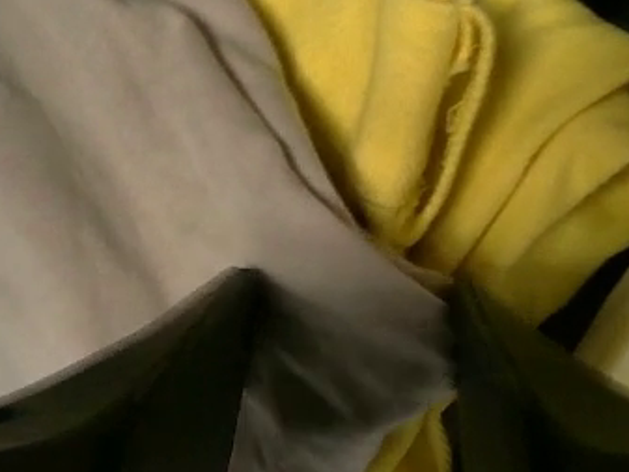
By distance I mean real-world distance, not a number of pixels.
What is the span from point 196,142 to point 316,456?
70 millimetres

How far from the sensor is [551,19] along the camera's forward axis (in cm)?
15.1

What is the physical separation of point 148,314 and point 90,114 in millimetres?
48

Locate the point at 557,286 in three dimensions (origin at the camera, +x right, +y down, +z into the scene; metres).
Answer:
(0.055, 0.011, 0.163)

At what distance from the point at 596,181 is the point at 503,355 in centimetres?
6.3

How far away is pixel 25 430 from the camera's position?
0.235 feet

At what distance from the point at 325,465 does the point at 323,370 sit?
0.063 ft

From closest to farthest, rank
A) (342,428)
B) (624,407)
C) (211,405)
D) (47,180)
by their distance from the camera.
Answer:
(624,407) → (211,405) → (342,428) → (47,180)

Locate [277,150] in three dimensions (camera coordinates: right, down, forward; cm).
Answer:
(-0.7, -1.8, 15.3)

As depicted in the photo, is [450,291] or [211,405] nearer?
[211,405]

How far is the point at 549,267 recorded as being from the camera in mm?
160

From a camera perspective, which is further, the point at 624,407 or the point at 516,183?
the point at 516,183

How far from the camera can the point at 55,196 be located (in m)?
0.168

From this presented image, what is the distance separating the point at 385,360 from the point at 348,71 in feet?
0.200

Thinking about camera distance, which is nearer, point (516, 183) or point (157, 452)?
point (157, 452)

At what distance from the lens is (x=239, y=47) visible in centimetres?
16.8

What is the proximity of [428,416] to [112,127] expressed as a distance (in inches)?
3.90

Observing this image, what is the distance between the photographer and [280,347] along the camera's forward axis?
0.482ft

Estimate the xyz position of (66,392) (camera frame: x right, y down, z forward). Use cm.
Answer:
(-2.8, 1.8, 8.8)

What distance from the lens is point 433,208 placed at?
15.2 centimetres

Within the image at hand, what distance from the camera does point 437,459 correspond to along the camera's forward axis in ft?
0.580

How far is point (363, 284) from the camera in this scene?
0.464 ft

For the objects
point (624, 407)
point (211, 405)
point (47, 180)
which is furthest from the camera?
point (47, 180)
